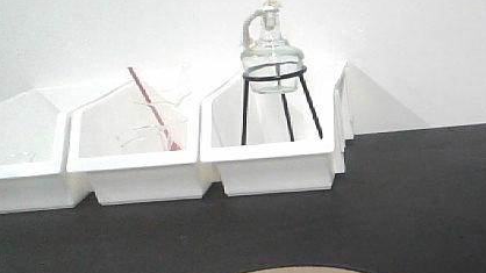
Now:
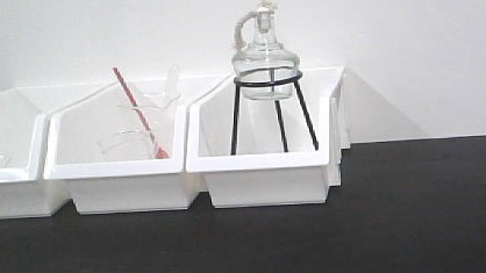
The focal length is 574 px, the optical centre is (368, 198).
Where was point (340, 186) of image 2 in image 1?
[344, 173]
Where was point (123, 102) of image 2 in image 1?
[138, 99]
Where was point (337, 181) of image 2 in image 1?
[342, 169]
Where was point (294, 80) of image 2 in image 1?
[299, 74]
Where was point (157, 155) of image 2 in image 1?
[171, 147]
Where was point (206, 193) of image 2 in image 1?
[219, 183]
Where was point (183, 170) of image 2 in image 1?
[197, 160]
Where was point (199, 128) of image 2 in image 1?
[211, 121]
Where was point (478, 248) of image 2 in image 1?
[474, 225]
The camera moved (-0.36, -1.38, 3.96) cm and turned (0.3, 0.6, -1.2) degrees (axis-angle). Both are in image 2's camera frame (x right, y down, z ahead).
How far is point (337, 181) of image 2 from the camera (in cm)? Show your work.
Match in image 1: (342, 169)
Lens distortion: small
Without the rotation = (342, 169) rotated by (-0.3, -0.6, 1.2) degrees = (337, 171)
Shift in y = 171 - 181 = -10 px
Pixels from centre = 171 - 198 = -27 px
Depth = (focal length × move down - pixels from centre × move ahead) / shift = (574 × (-1.38) - (-27) × 3.96) / (-10) = (-792.12 - (-106.92)) / (-10) = -685.2 / (-10) = 68.5 cm
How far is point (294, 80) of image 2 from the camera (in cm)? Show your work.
Match in image 1: (299, 74)
Lens distortion: small
Without the rotation = (299, 74) rotated by (-0.3, -0.6, 1.2) degrees = (296, 76)
Shift in y = 76 - 80 = -4 px, too small to triangulate
Estimated depth ≈ 66.8 cm
